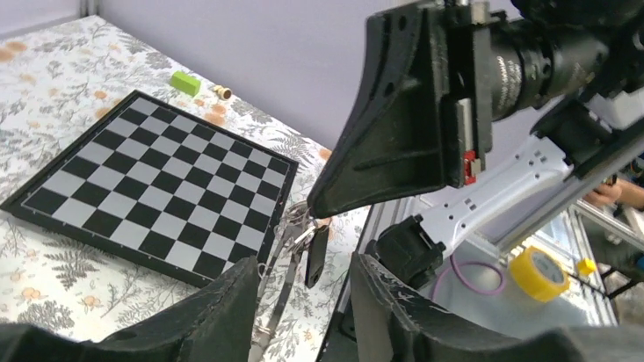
the black-tagged key at (319,243) axial distance ahead of gripper	6 centimetres
